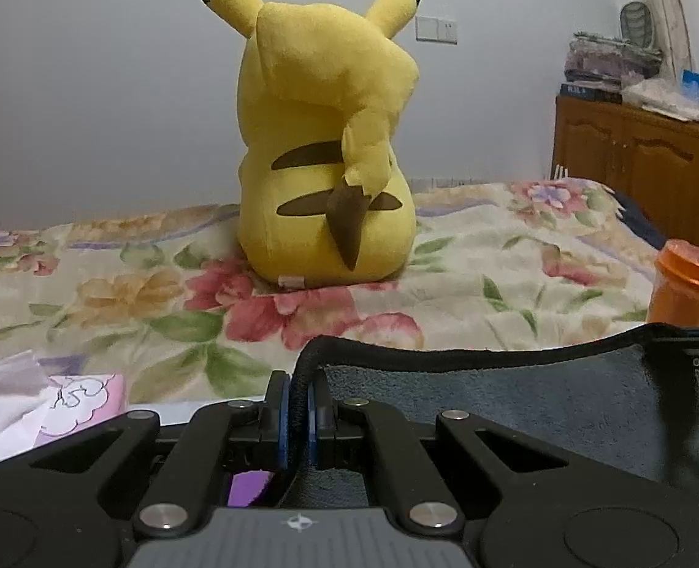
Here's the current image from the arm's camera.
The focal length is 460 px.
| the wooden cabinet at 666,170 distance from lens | 122cm. |
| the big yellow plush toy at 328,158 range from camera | 51cm. |
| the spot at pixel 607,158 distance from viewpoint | 148cm. |
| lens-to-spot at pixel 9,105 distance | 111cm. |
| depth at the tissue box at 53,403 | 22cm. |
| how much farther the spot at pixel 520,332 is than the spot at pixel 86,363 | 9cm. |
